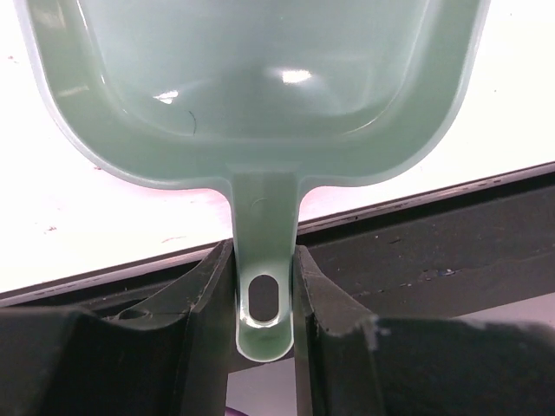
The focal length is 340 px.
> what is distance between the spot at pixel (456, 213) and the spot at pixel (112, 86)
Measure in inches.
Around 8.0 in.
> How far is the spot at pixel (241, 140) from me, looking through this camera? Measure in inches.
Around 5.9 in.
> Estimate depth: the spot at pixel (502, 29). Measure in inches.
Around 5.6 in.
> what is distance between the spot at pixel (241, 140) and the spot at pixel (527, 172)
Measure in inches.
Around 6.8 in.
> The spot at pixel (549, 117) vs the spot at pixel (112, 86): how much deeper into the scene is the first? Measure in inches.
Around 1.8 in.
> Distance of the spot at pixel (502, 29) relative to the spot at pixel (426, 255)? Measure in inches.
Around 5.6 in.
